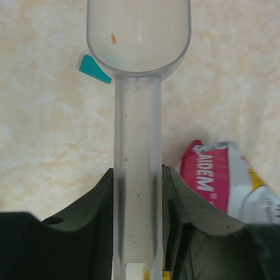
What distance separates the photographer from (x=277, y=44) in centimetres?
57.6

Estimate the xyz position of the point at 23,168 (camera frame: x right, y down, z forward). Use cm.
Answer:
(-16.7, 4.0, 36.0)

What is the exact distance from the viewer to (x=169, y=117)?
46.2cm

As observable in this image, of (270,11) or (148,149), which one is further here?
(270,11)

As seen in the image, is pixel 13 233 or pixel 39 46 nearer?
pixel 13 233

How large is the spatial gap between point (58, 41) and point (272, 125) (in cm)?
50.2

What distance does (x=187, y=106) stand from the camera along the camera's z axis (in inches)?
18.80

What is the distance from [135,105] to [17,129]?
0.28m

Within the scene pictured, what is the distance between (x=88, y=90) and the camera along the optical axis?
1.282 feet

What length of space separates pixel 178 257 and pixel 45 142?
0.33 m

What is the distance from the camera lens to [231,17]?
505 mm

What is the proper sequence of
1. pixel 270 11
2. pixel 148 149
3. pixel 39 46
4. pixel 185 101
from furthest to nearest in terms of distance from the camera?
1. pixel 270 11
2. pixel 185 101
3. pixel 39 46
4. pixel 148 149

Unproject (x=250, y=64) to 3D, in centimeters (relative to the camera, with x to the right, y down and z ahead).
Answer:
(24.0, -16.5, 54.2)

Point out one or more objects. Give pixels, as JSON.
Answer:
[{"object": "clear plastic scoop", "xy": [138, 105]}]

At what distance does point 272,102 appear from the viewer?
58.6 cm

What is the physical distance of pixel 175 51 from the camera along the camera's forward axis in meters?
0.13

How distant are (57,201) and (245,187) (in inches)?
11.04

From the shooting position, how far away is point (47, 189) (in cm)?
37.8
